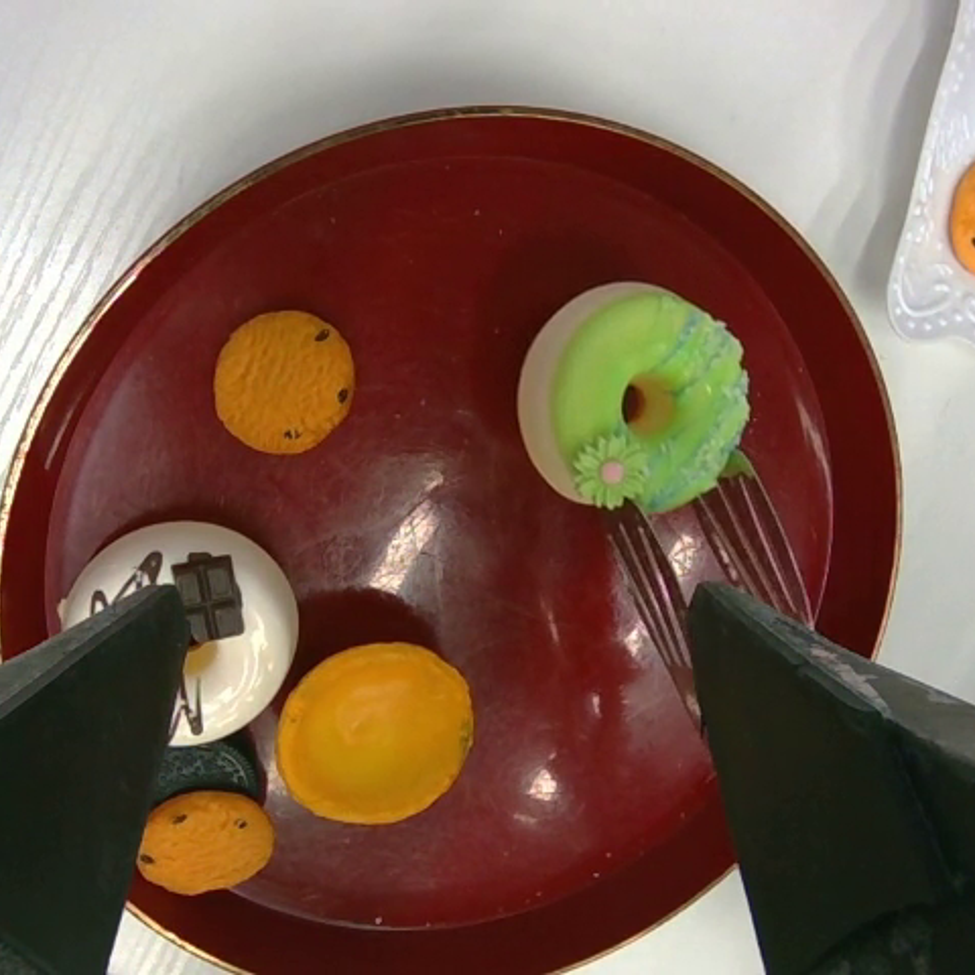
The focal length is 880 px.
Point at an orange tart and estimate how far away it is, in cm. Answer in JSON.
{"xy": [374, 734], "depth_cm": 27.4}
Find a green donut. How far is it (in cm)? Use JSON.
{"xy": [638, 397], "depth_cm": 26.0}
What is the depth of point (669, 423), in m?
0.257
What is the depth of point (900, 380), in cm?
33.0
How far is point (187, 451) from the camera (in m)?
0.263
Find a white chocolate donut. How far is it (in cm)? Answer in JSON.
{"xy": [228, 598], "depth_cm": 24.7}
